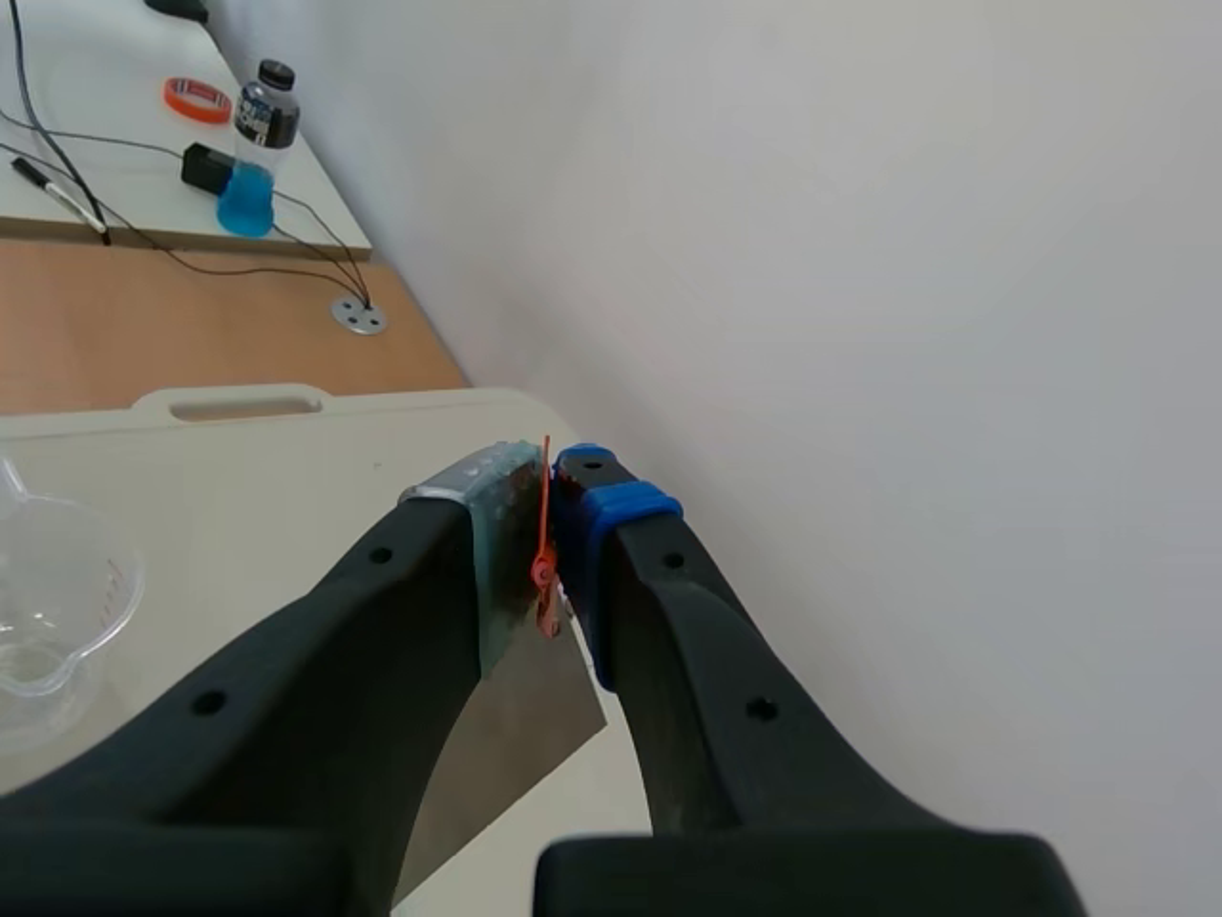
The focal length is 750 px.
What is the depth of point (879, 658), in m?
0.656
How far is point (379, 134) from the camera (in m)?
1.091
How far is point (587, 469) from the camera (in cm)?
11.6
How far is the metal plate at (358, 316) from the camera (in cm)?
94.1
